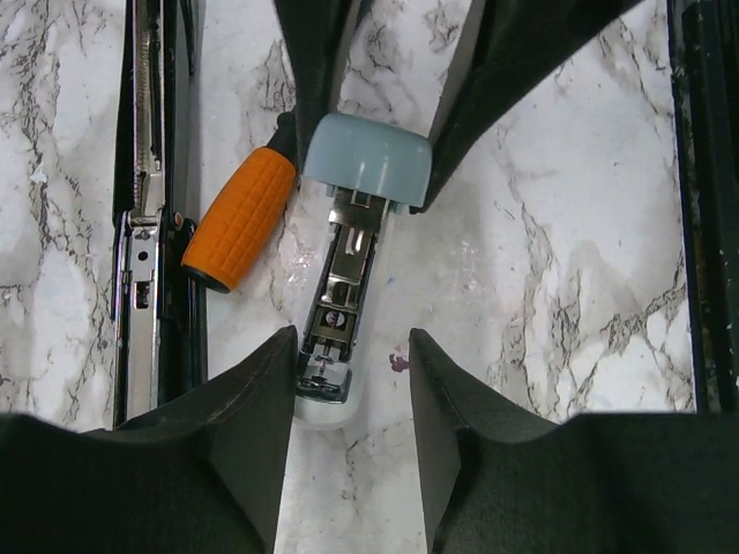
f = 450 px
Calculate the distance from the surface at (x=674, y=349) to the surface at (x=89, y=104).
12.0 inches
The surface at (x=674, y=349) closer than 20 inches to the lens?
yes
Figure out the depth difference between the surface at (x=89, y=104) and the closer surface at (x=208, y=389)
4.8 inches
depth from camera for the surface at (x=228, y=61)
8.8 inches
How far apart, point to point, are the surface at (x=534, y=331) and the surface at (x=208, y=389)?
6.3 inches
what is distance of the surface at (x=487, y=383) to the camera
8.1 inches
